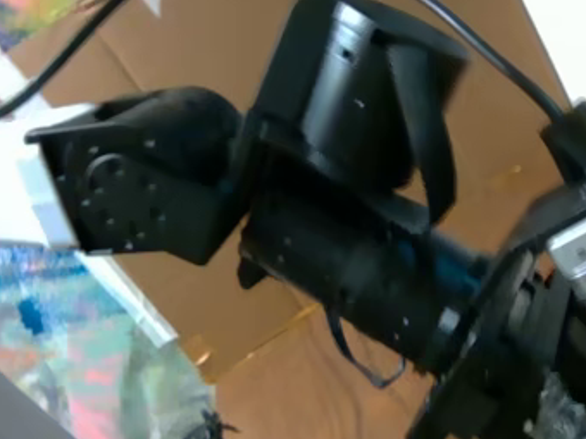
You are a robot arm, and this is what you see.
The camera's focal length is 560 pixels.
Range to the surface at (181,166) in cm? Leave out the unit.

22.9

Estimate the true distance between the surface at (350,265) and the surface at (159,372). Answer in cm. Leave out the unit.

85.5

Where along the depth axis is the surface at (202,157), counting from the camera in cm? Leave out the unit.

23.7

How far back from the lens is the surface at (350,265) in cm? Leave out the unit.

22.6

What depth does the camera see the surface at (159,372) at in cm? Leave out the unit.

100.3

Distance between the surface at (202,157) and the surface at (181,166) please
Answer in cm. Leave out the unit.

1.2

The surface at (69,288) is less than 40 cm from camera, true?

No.

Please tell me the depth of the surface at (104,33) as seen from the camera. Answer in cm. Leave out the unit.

89.1

